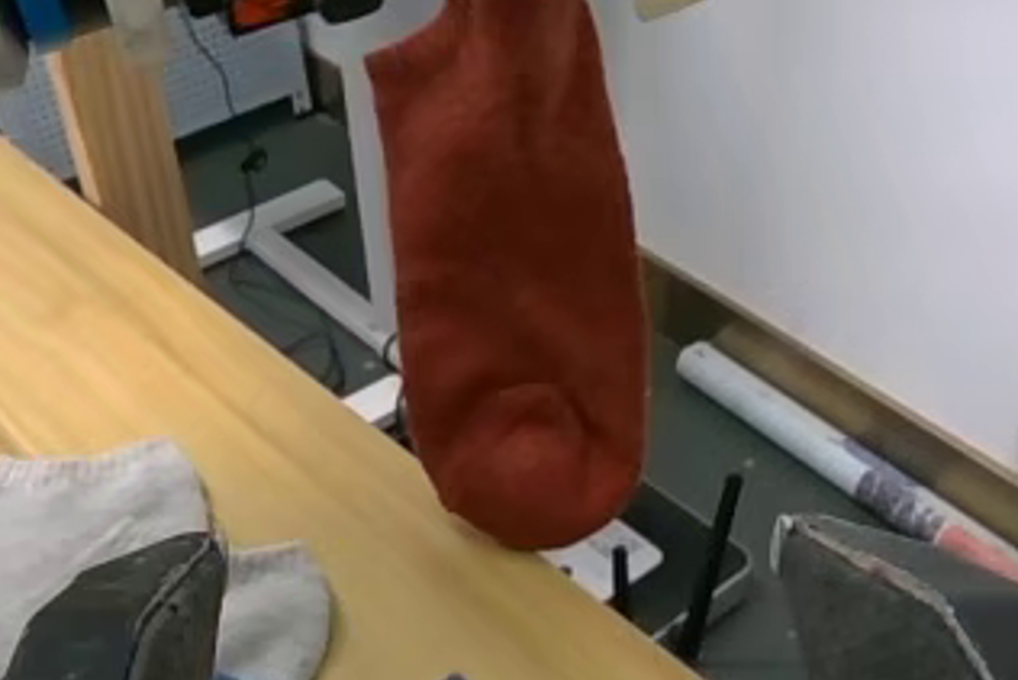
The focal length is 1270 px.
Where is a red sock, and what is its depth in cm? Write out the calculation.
Position in the image: (520, 320)
Edge pixels: (395, 245), (629, 218)
Apparent size = √((629 - 395)² + (245 - 218)²) = 236 px
Real size ≈ 6.8 cm
Distance from the camera = focal length × real size / apparent size = 1270 × 6.8 / 236 = 36.6 cm
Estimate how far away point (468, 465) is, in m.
0.399
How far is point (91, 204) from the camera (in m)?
0.601
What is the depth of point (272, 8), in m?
0.280
